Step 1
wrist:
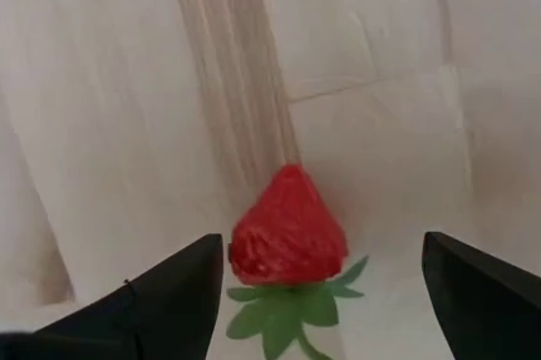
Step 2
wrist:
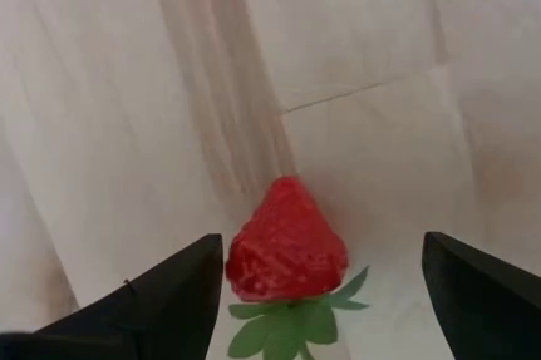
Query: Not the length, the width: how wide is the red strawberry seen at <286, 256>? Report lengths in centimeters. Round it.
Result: around 3 centimetres
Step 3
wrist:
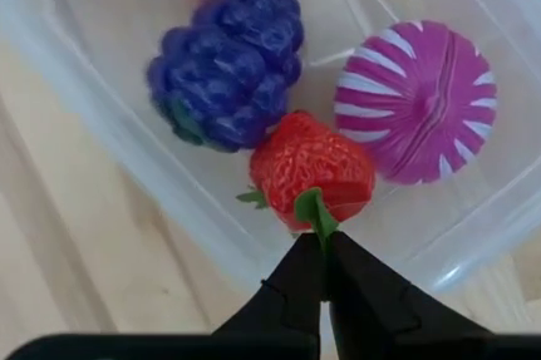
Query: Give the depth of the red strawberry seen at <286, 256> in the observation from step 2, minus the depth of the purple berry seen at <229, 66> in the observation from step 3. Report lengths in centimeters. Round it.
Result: -3 centimetres
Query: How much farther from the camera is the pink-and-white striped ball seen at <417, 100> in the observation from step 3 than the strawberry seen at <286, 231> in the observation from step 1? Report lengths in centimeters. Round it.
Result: 2 centimetres
